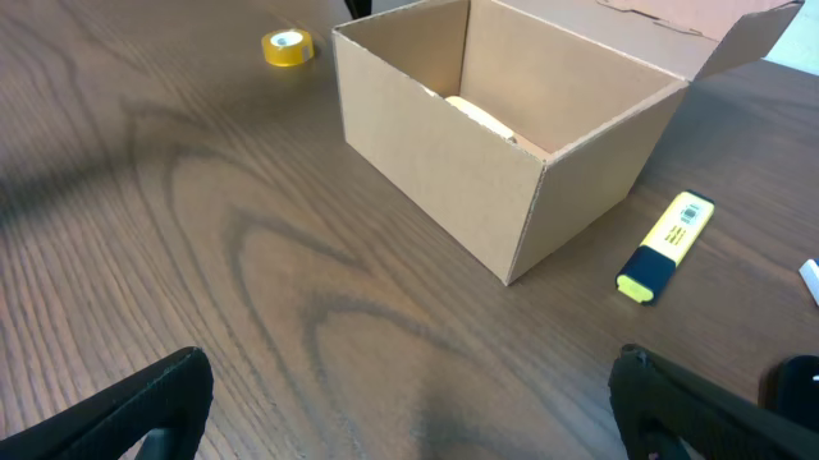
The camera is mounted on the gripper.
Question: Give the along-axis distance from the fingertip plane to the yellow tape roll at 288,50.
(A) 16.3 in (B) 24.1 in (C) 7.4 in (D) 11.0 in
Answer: A

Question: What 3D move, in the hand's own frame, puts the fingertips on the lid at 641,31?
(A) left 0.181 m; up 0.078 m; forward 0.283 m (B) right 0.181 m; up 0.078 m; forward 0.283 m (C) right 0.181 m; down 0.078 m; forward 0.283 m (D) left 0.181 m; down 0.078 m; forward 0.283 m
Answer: B

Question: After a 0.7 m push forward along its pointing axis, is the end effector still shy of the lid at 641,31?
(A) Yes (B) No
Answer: B

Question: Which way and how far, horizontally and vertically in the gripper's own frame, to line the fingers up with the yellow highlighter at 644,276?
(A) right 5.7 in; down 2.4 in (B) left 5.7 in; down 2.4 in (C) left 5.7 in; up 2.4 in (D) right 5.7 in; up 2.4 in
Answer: A

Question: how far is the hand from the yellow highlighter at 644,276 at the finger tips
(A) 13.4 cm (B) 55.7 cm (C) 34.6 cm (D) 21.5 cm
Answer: D

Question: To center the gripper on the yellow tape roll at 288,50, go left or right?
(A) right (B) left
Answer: B

